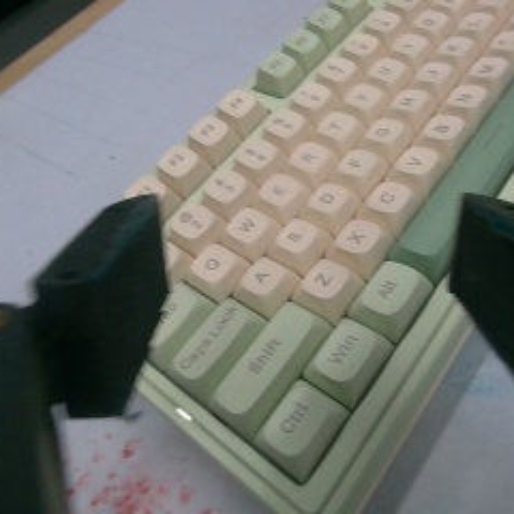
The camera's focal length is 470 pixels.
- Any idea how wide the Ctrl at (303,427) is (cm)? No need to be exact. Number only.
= 2
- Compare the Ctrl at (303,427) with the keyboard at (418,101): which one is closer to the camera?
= Ctrl
